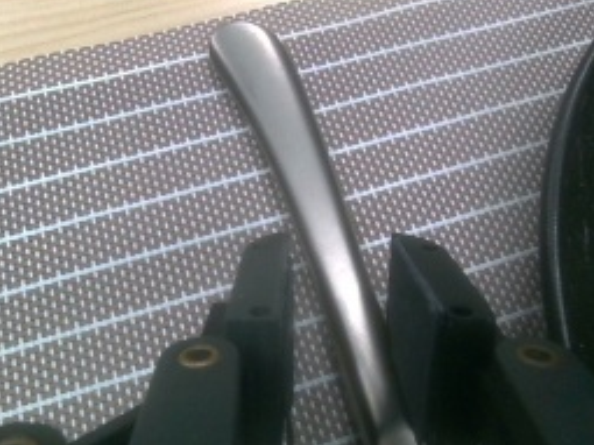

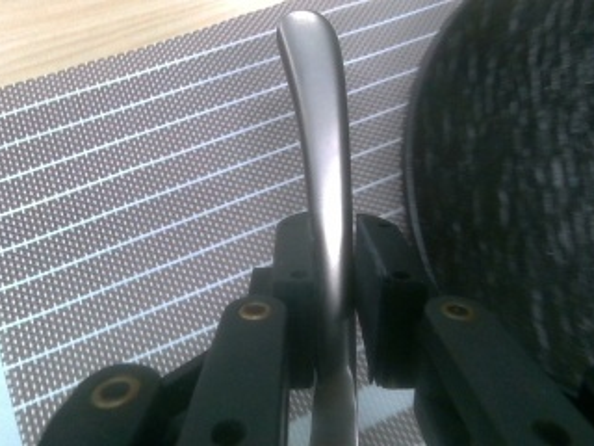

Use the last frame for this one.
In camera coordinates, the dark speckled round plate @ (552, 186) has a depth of 143 mm.
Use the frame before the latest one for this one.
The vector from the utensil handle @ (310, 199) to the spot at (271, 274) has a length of 27 mm.
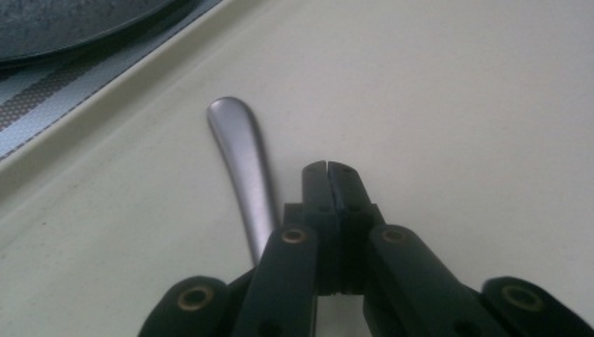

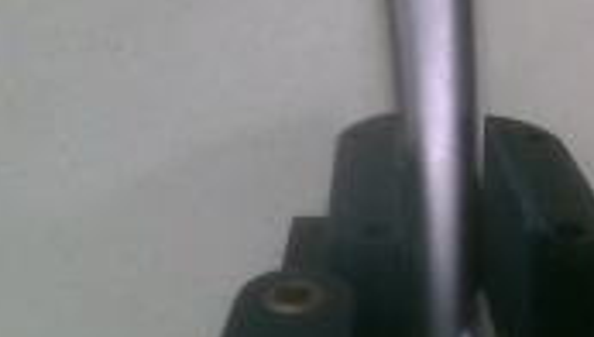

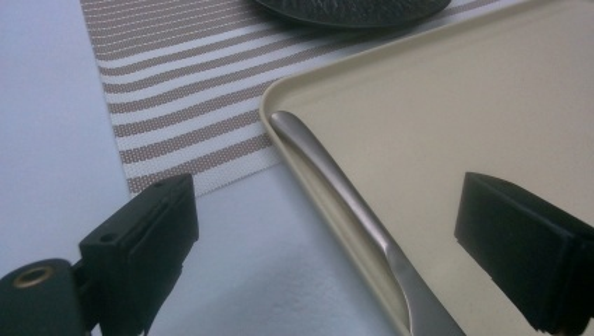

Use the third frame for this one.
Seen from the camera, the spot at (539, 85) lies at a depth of 148 mm.
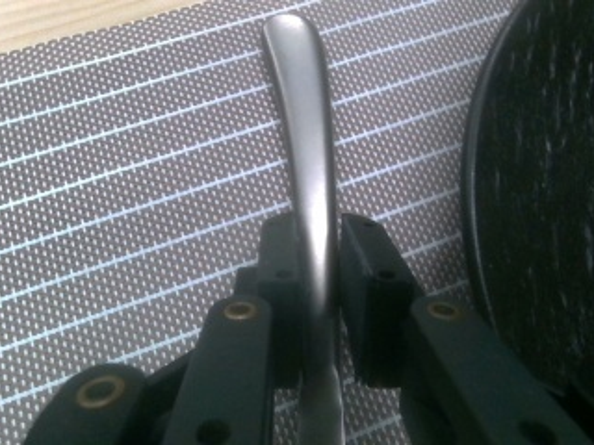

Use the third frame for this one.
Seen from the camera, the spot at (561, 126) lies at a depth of 140 mm.
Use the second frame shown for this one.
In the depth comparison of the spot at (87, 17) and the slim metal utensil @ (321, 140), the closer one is the slim metal utensil @ (321, 140).
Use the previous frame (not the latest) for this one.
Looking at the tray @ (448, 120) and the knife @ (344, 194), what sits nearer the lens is the knife.
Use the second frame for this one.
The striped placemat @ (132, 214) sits 142 mm from the camera.
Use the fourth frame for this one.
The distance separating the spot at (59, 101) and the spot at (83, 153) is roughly 9 mm.
